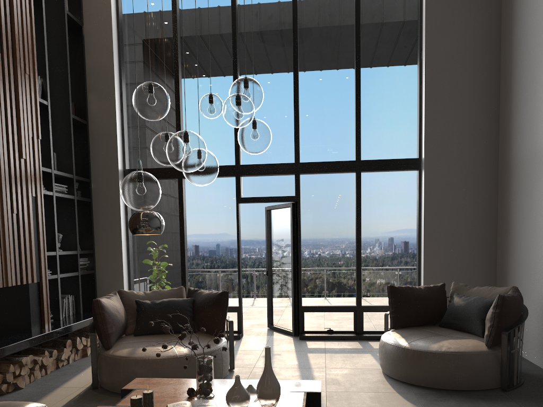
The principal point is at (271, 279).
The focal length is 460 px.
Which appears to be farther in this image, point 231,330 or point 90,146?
point 90,146

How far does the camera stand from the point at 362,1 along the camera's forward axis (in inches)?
252

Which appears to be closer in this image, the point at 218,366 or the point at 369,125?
the point at 218,366

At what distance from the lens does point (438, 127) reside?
6177 mm

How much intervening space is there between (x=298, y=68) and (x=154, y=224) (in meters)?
3.79

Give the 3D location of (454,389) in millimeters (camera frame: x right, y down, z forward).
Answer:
(1674, 1010, 4252)

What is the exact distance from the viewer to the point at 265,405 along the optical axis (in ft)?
9.44

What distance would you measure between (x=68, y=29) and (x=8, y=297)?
405 cm

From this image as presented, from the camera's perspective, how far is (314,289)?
22.3ft

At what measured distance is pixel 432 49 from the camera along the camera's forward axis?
6.10 metres

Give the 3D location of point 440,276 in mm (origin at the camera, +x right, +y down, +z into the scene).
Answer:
(2310, -36, 6329)

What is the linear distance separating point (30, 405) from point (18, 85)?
3561 millimetres

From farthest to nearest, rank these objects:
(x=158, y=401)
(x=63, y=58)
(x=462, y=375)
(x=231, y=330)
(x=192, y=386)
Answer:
(x=63, y=58) > (x=231, y=330) > (x=462, y=375) > (x=192, y=386) > (x=158, y=401)

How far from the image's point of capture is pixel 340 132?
658 centimetres

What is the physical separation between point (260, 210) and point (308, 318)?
18086 millimetres

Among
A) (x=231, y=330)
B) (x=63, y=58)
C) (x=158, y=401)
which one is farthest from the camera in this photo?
(x=63, y=58)

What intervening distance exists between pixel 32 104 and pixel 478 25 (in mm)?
5569

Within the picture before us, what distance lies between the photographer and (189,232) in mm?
6936

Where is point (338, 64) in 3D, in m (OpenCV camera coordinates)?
(0.94, -3.00, 6.51)

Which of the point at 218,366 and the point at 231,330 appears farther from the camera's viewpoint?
the point at 231,330

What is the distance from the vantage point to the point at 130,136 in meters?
6.92

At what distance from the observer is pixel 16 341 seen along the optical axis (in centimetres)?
467

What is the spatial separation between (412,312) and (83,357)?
4.05 meters
